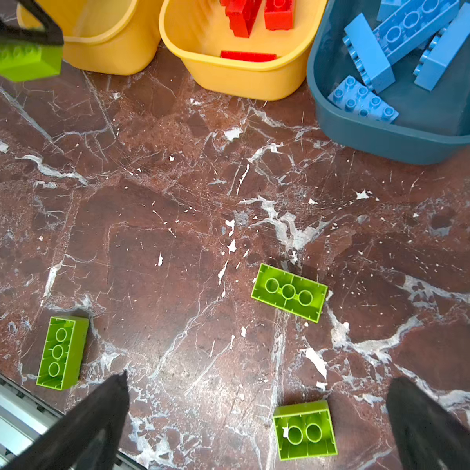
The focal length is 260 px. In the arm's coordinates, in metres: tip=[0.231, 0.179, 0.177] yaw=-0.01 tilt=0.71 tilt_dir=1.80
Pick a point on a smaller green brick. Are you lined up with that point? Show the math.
Smaller green brick: pixel (291, 292)
Going straight down, the gripper lands at: (285, 332)
Offset right in the image ≈ 0.008 m
Offset up in the image ≈ 0.035 m
Image right, in the arm's axes = (cos(yaw), sin(yaw)) = (cos(-0.01), sin(-0.01)) = (1.000, -0.010)
Image up, in the arm's axes = (-sin(yaw), cos(yaw)) = (0.010, 1.000)
Move = offset right × image right + offset up × image up = 0.008 × (1.000, -0.010) + 0.035 × (0.010, 1.000) = (0.008, 0.035) m
Goal = tip + move = (0.231, 0.179) + (0.008, 0.035) = (0.239, 0.214) m
Length of the move = √(0.008² + 0.035²) = 0.036 m
Lined up (within 0.02 m)? 0.036 ≥ 0.02, so no
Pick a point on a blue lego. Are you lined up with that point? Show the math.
Blue lego: pixel (371, 62)
Going straight down, the gripper lands at: (285, 332)
Offset right in the image ≈ 0.092 m
Offset up in the image ≈ 0.238 m
Image right, in the arm's axes = (cos(yaw), sin(yaw)) = (cos(-0.01), sin(-0.01)) = (1.000, -0.010)
Image up, in the arm's axes = (-sin(yaw), cos(yaw)) = (0.010, 1.000)
Move = offset right × image right + offset up × image up = 0.092 × (1.000, -0.010) + 0.238 × (0.010, 1.000) = (0.094, 0.237) m
Goal = tip + move = (0.231, 0.179) + (0.094, 0.237) = (0.325, 0.416) m
Length of the move = √(0.094² + 0.237²) = 0.255 m
Lined up (within 0.02 m)? 0.255 ≥ 0.02, so no
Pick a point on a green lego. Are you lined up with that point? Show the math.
Green lego: pixel (58, 369)
Going straight down, the gripper lands at: (285, 332)
Offset right in the image ≈ -0.241 m
Offset up in the image ≈ -0.038 m
Image right, in the arm's axes = (cos(yaw), sin(yaw)) = (cos(-0.01), sin(-0.01)) = (1.000, -0.010)
Image up, in the arm's axes = (-sin(yaw), cos(yaw)) = (0.010, 1.000)
Move = offset right × image right + offset up × image up = -0.241 × (1.000, -0.010) + (-0.038) × (0.010, 1.000) = (-0.241, -0.036) m
Goal = tip + move = (0.231, 0.179) + (-0.241, -0.036) = (-0.010, 0.143) m
Length of the move = √((-0.241)² + (-0.036)²) = 0.244 m
Lined up (within 0.02 m)? 0.244 ≥ 0.02, so no
